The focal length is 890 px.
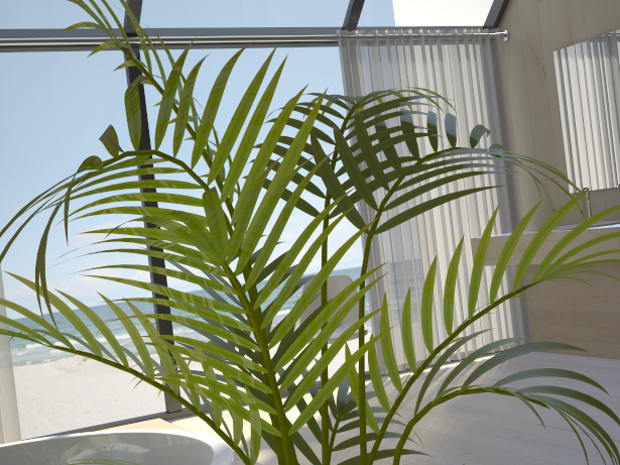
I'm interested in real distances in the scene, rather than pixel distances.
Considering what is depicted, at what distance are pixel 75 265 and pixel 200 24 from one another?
4.68m

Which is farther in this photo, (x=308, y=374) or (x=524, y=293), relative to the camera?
(x=524, y=293)

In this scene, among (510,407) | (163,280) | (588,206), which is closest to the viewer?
(510,407)

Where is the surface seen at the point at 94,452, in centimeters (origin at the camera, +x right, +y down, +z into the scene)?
(-95, 96, 388)

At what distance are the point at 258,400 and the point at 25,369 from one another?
14.2 meters

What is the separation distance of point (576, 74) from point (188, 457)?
3277 millimetres

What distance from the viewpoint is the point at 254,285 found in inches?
46.6

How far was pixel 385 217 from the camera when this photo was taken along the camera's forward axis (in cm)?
540

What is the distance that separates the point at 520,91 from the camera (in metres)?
5.82

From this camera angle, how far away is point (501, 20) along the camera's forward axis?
233 inches

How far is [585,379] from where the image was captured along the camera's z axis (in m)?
1.09

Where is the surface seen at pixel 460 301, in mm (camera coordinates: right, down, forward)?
(938, 429, 5601)

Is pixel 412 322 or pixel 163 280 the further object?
pixel 412 322

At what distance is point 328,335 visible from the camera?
1042 millimetres

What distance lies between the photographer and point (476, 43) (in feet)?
19.0

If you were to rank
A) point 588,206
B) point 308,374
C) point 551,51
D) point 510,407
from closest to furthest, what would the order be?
point 308,374
point 510,407
point 588,206
point 551,51

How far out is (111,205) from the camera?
49.2ft

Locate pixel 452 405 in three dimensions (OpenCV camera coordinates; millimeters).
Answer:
(697, 851, 4391)

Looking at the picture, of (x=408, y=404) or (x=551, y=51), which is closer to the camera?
(x=408, y=404)

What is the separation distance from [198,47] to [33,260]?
10.3m

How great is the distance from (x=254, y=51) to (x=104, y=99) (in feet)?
9.02

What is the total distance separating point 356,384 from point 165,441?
273 cm

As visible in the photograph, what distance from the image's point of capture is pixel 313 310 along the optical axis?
16.3ft
